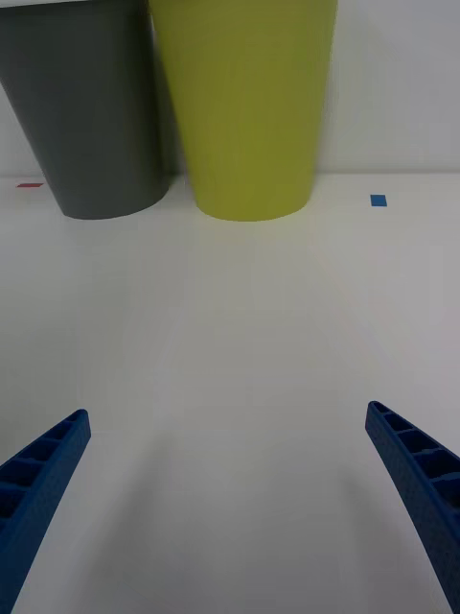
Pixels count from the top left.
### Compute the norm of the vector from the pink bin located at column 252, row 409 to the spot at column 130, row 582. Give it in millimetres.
Pink bin not visible.

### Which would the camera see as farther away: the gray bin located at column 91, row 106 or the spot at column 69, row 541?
The gray bin located at column 91, row 106.

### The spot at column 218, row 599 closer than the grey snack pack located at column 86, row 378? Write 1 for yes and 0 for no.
Can't see any grey snack pack.

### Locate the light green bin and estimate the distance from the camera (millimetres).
column 249, row 106, 370 mm

